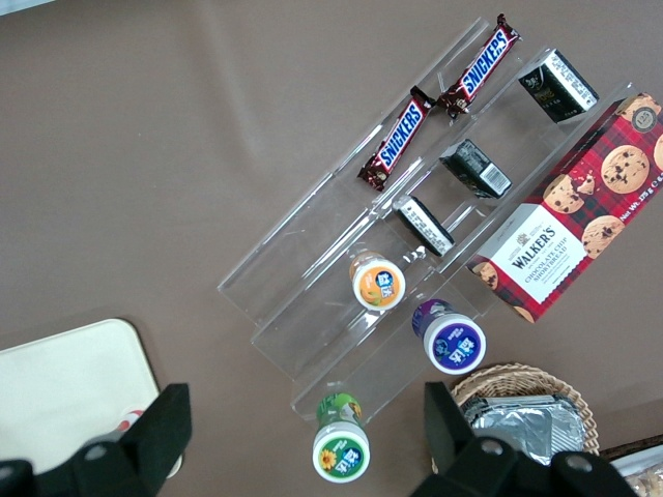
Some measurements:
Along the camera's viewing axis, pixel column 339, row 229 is 56cm out.
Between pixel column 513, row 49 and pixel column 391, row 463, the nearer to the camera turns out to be pixel column 513, row 49.
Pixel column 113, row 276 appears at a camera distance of 56cm.
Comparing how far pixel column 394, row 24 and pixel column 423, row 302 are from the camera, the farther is pixel column 394, row 24.
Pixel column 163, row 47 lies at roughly 54cm from the camera.
